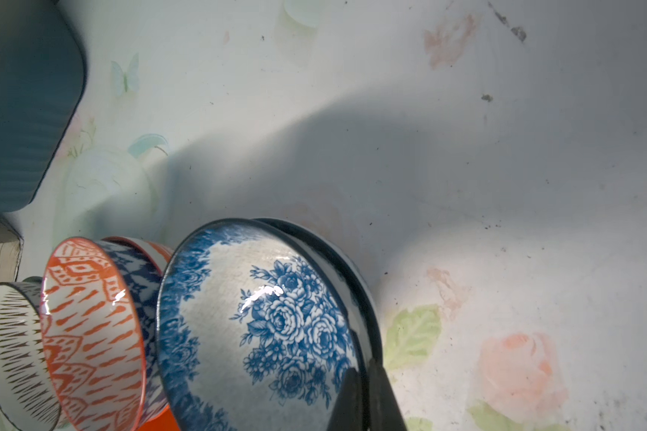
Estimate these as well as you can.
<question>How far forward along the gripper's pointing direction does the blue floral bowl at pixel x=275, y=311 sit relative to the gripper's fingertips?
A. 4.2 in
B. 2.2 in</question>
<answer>B.</answer>
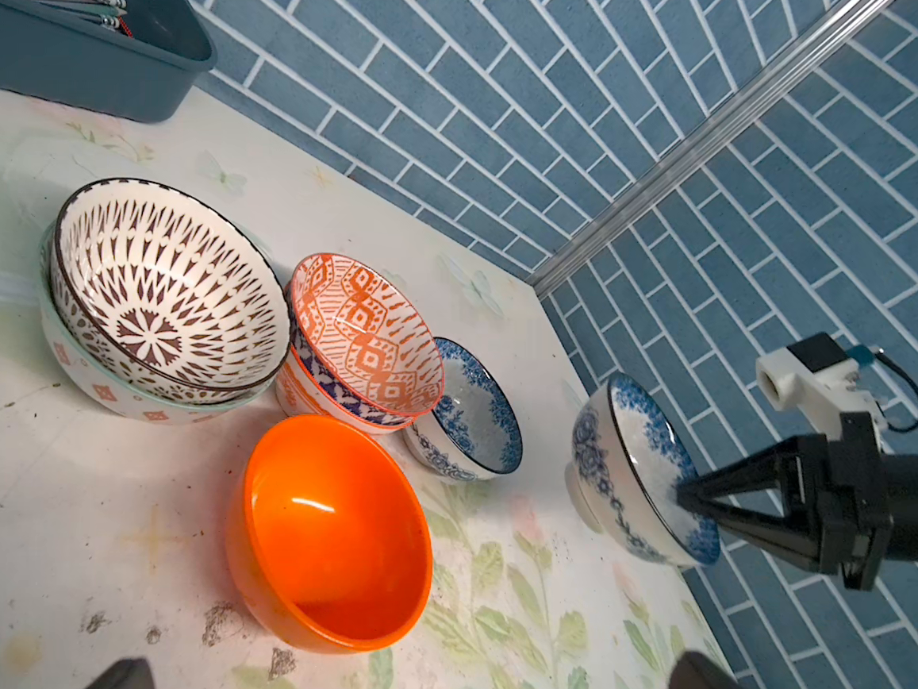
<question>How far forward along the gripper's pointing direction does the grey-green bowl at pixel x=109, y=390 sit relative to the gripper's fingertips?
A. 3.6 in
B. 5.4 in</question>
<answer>B.</answer>
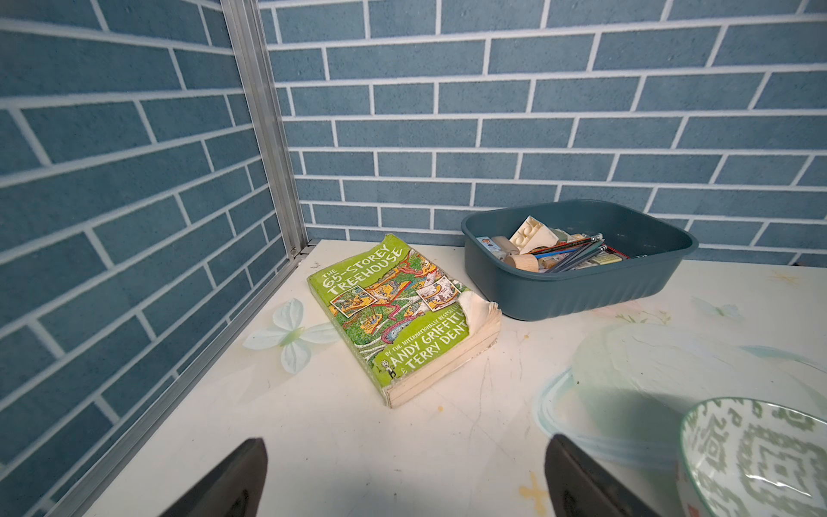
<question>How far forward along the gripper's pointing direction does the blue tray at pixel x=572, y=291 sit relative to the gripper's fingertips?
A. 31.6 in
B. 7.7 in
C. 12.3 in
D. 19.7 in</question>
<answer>B.</answer>
